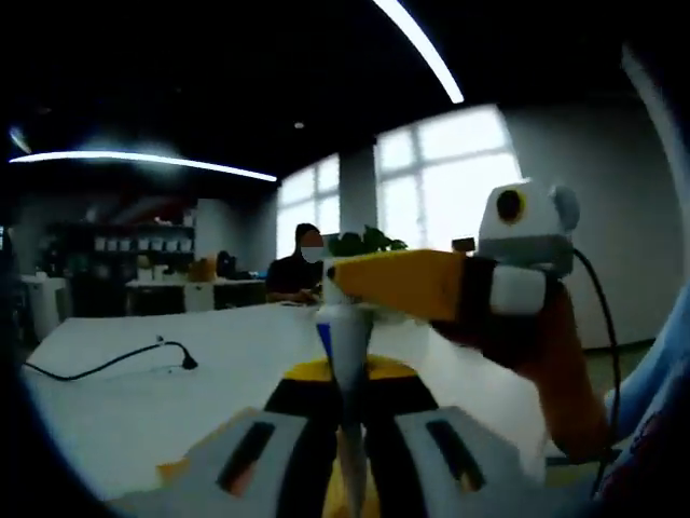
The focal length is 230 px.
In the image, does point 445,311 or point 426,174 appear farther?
point 426,174

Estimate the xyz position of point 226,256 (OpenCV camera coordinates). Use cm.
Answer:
(-209.1, -0.8, 338.0)

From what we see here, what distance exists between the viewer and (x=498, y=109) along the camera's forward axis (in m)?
1.761

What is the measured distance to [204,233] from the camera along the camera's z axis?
13.703 ft

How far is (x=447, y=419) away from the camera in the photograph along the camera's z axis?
54mm

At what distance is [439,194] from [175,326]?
256.4 cm

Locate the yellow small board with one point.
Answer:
(176,471)

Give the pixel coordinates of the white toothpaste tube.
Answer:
(343, 362)

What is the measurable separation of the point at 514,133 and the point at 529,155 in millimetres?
313

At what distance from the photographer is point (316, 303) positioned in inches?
46.81

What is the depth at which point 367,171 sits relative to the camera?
2934 mm

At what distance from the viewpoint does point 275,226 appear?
14.081ft

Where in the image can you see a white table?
(129,394)

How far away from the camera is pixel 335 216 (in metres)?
3.308

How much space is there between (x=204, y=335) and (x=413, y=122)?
10.022 feet

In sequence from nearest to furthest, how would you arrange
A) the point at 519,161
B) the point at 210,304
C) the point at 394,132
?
the point at 519,161 → the point at 210,304 → the point at 394,132

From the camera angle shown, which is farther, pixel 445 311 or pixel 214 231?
pixel 214 231

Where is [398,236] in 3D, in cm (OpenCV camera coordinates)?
(56.4, -23.9, 266.9)

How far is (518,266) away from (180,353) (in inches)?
25.02

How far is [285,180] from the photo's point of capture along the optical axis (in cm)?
420.8
